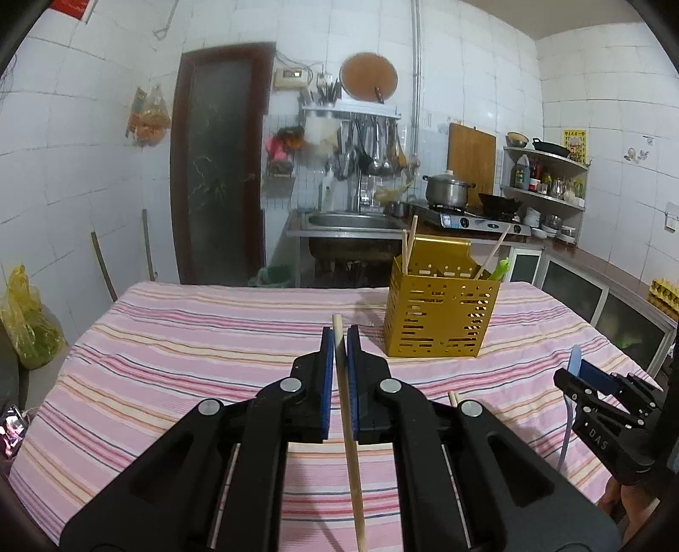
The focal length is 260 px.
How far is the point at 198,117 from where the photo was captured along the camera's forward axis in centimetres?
127.9

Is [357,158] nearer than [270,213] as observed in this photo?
Yes

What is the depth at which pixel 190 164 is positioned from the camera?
138.5 centimetres

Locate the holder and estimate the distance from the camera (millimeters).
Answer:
(439, 319), 340 millimeters

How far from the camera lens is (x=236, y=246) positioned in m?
1.628

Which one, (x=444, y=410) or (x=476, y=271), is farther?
(x=476, y=271)

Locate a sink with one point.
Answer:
(352, 221)

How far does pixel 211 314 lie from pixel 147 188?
1.561 metres

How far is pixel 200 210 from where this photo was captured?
150.7 cm

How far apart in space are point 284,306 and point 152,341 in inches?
9.67

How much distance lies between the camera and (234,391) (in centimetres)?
27.3

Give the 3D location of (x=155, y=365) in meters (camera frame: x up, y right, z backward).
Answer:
(-0.130, -0.253, -0.278)

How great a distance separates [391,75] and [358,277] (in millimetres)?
1321

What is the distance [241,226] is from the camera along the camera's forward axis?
1.582 metres

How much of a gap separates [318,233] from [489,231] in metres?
0.943

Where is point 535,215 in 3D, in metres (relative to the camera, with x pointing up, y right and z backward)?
(0.433, 1.545, -1.609)

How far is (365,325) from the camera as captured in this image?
43.6cm

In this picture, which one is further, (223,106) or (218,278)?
(218,278)

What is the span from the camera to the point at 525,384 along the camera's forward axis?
283mm

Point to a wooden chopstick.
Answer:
[346, 417]
